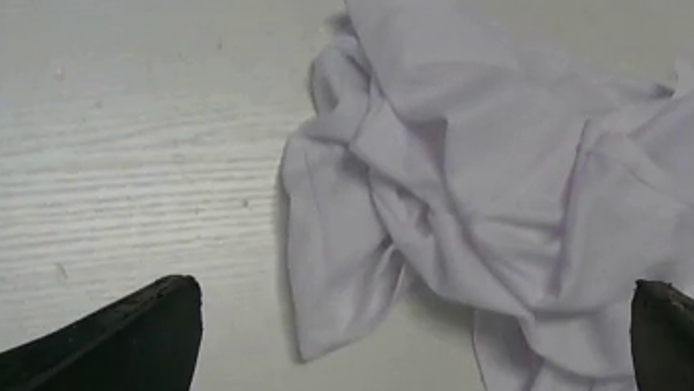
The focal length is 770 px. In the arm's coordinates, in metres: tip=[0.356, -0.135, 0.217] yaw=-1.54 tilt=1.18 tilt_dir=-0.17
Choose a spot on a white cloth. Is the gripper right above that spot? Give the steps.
White cloth: pixel (486, 167)
Spot straight below the gripper: (221, 354)
Offset right in the image ≈ 0.098 m
Offset up in the image ≈ 0.080 m
Image right, in the arm's axes = (cos(yaw), sin(yaw)) = (cos(-1.54), sin(-1.54)) = (0.031, -1.000)
Image up, in the arm's axes = (-sin(yaw), cos(yaw)) = (1.000, 0.031)
Move = offset right × image right + offset up × image up = 0.098 × (0.031, -1.000) + 0.080 × (1.000, 0.031) = (0.083, -0.096) m
Target = tip + move = (0.356, -0.135) + (0.083, -0.096) = (0.439, -0.231) m
Distance to move = √(0.083² + (-0.096)²) = 0.127 m
Lined up (within 0.02 m)? 0.127 ≥ 0.02, so no
